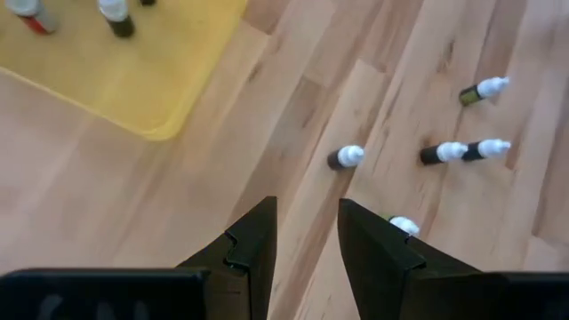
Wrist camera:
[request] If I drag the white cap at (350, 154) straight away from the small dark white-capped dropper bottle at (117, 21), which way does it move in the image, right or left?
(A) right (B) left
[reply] A
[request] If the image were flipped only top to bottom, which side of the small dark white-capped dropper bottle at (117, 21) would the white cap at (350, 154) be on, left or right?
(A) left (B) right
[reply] B
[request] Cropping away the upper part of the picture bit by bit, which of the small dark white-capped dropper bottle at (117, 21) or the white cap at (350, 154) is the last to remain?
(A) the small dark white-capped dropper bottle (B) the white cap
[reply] B
